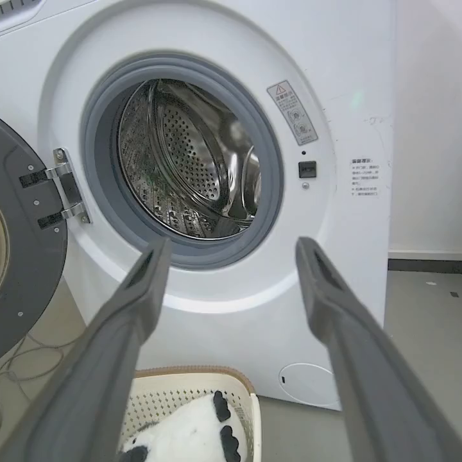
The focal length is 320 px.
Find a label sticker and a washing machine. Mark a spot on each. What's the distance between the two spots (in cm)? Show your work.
Label sticker: pixel (281, 90), depth ≈ 37.6 cm
Washing machine: pixel (190, 127), depth ≈ 79.0 cm
Gap across the image ≈ 17.9 cm
Depth gap = 79.0 − 37.6 = 41.4 cm
Distance = √(gap across the image² + depth gap²) = √(17.9² + 41.4²) = 45.1 cm
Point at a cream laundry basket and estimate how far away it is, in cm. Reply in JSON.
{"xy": [167, 387], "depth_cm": 57.0}
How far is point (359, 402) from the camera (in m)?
0.062
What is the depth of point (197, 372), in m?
0.553
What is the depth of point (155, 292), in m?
0.089
